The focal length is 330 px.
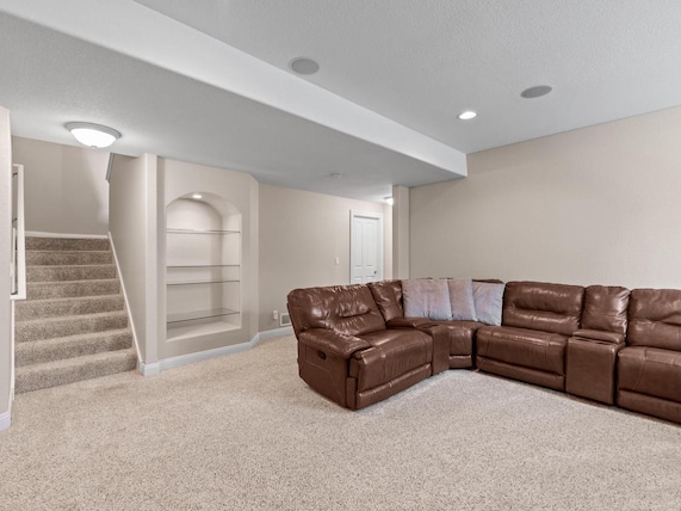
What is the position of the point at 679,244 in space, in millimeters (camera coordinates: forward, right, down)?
(3338, 3320, -110)

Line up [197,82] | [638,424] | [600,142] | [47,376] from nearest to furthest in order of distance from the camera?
1. [197,82]
2. [638,424]
3. [47,376]
4. [600,142]

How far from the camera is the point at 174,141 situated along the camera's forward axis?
3.20 meters

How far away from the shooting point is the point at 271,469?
193cm

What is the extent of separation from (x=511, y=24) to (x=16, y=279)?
4243 mm

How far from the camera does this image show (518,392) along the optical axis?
122 inches

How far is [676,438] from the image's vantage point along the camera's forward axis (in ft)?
7.64

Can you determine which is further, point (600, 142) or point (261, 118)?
point (600, 142)

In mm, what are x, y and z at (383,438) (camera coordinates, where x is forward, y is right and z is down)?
(2274, 292, 1268)

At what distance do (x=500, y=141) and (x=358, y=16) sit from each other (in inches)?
119

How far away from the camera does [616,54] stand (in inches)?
95.2

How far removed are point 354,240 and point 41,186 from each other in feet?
18.4

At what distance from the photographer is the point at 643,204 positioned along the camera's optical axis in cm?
351

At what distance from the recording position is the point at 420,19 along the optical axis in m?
2.01

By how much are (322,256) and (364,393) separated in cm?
359

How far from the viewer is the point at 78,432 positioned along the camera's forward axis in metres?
2.28

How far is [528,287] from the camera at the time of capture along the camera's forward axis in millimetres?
3918

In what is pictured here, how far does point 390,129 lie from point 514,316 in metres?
2.56

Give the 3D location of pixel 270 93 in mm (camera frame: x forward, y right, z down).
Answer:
(2436, -533, -1212)

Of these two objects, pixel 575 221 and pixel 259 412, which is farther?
pixel 575 221

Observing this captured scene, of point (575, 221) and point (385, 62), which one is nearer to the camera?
point (385, 62)

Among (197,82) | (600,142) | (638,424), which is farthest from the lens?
(600,142)

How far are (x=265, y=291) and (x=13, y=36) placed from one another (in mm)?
3992
